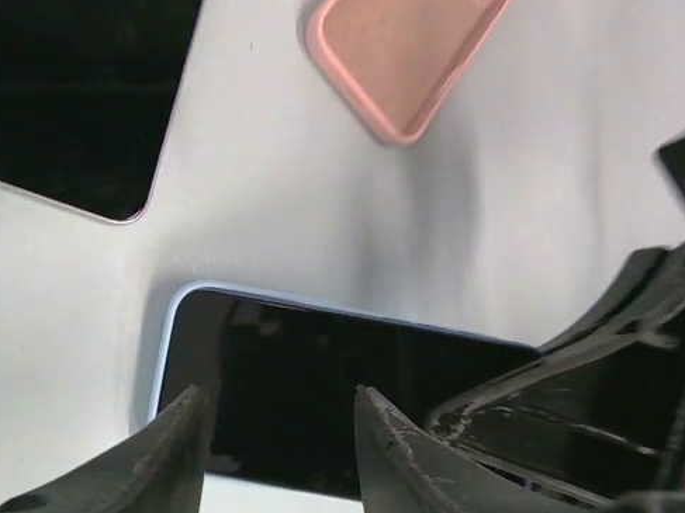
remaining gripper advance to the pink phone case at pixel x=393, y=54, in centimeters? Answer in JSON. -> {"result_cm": 19.5}
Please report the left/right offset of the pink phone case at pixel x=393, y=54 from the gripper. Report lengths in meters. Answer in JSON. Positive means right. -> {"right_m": 0.054}
